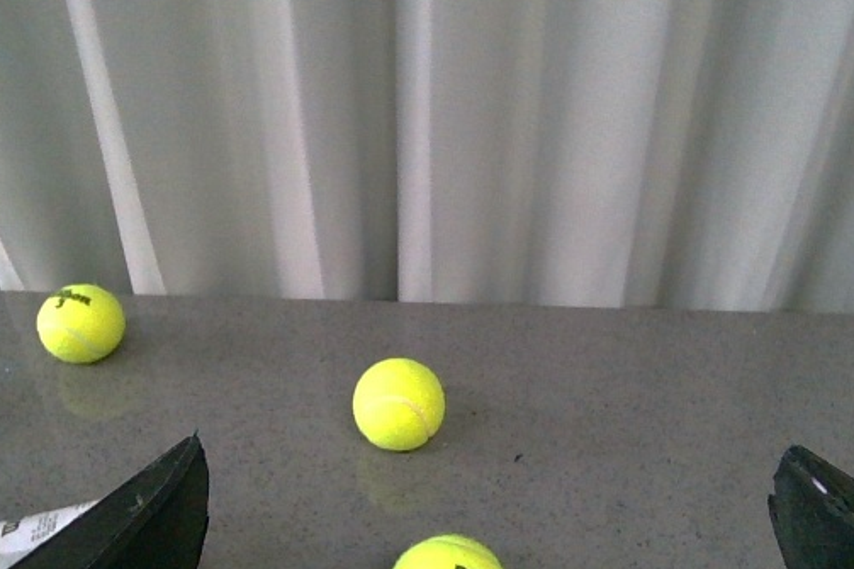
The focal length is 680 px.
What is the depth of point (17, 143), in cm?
63.4
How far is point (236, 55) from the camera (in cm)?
59.3
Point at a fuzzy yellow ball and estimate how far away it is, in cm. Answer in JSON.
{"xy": [80, 318], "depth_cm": 56.9}
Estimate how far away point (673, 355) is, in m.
0.63
